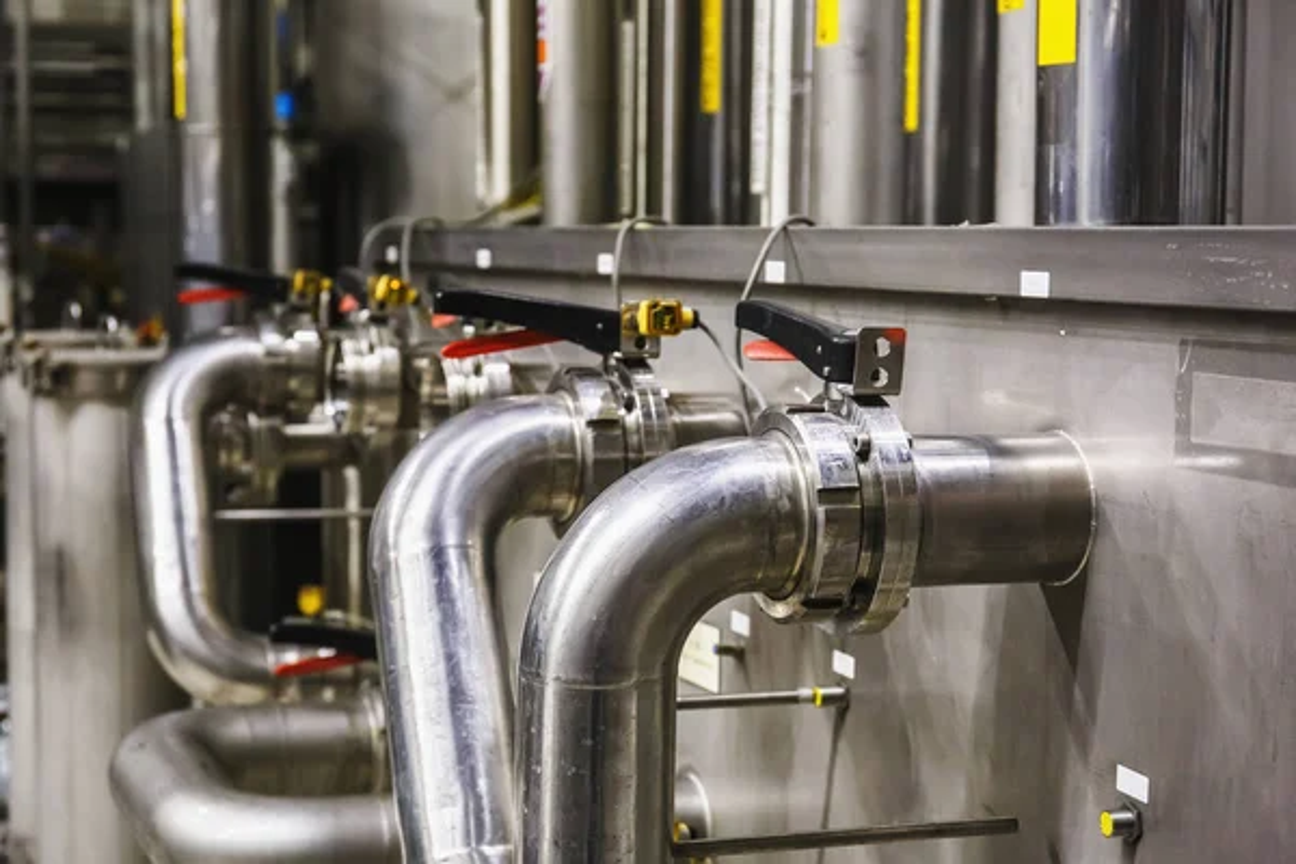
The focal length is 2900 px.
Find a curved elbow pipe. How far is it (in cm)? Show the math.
Location: (189, 519)
Edge pixels: (189, 346), (206, 700)
Size in the image = sqrt((206 - 189)^2 + (700 - 346)^2) = 354 px
Physical size: about 29.2 cm
Distance from the camera = focal length * physical size / size in the image = 2900 * 29.2 / 354 = 239.2 cm
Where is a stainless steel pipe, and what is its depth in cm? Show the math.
Location: (709, 562)
Edge pixels: (519, 726), (1063, 437)
Size in the image = sqrt((1063 - 519)^2 + (726 - 437)^2) = 616 px
Physical size: about 31.9 cm
Distance from the camera = focal length * physical size / size in the image = 2900 * 31.9 / 616 = 150.2 cm
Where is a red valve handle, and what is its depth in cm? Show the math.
Location: (495, 344)
Edge pixels: (441, 353), (558, 338)
Size in the image = sqrt((558 - 441)^2 + (353 - 338)^2) = 118 px
Physical size: about 7.7 cm
Distance from the camera = focal length * physical size / size in the image = 2900 * 7.7 / 118 = 189.2 cm
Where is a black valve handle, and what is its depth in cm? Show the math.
Location: (536, 316)
Edge pixels: (433, 294), (621, 333)
Size in the image = sqrt((621 - 433)^2 + (333 - 294)^2) = 192 px
Physical size: about 11.9 cm
Distance from the camera = focal length * physical size / size in the image = 2900 * 11.9 / 192 = 179.7 cm
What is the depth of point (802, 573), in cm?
152.0
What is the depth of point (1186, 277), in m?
1.435
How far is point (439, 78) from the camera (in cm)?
321.9
